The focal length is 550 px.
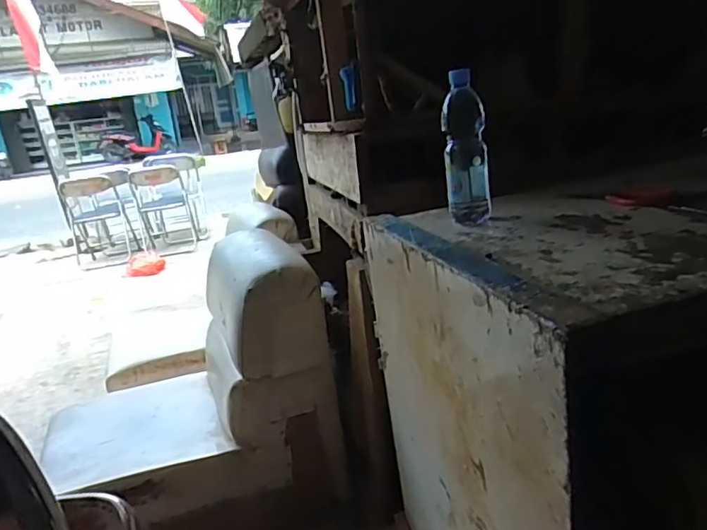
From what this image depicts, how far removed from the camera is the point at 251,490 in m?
1.35

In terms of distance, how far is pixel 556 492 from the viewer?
1.670 ft

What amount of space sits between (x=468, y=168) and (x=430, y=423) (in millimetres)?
406

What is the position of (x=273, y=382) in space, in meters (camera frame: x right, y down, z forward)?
(-0.192, 0.282, 1.316)

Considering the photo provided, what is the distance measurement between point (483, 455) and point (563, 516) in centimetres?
16.4

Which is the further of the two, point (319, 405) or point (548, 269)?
point (319, 405)

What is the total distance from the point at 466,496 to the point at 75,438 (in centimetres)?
111.6

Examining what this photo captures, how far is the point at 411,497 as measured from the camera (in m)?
1.09

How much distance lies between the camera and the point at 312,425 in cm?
139.1

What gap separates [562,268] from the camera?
0.62 m

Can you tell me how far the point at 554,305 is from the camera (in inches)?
19.80

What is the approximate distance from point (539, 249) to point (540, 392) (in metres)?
0.24

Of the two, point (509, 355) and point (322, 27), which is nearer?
point (509, 355)

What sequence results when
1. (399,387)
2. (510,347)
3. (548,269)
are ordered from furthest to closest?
(399,387), (548,269), (510,347)

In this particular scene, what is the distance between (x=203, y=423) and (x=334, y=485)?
1.215 feet

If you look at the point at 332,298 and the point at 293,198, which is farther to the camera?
the point at 293,198

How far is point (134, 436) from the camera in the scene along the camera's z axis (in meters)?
1.41

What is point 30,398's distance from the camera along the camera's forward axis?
2.30 m

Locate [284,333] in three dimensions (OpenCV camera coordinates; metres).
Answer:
(-0.160, 0.161, 1.279)

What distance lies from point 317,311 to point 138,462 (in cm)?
54.5

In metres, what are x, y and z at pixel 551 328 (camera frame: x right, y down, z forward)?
(0.170, 0.055, 0.466)

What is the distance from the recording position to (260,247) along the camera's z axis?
4.641 feet

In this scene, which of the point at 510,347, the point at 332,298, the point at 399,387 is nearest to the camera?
the point at 510,347
